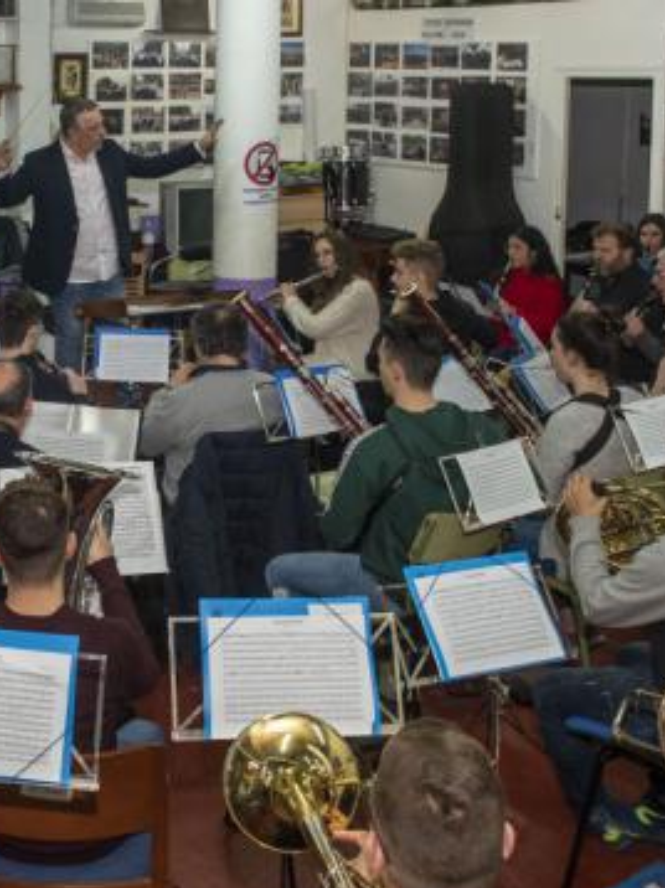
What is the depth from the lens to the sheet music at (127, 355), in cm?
822.7
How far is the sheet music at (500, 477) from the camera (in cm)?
590.2
